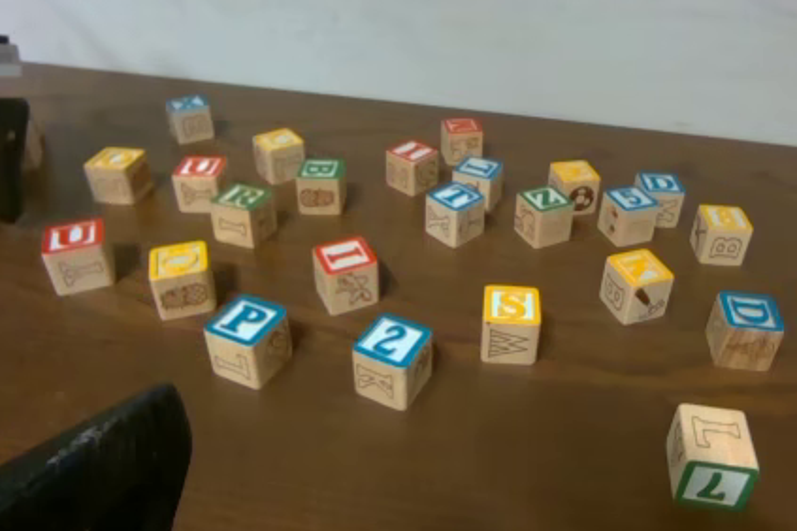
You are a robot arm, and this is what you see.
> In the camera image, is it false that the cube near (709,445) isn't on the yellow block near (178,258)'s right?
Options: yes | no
yes
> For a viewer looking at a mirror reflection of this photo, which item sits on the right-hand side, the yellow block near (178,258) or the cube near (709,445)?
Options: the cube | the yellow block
the yellow block
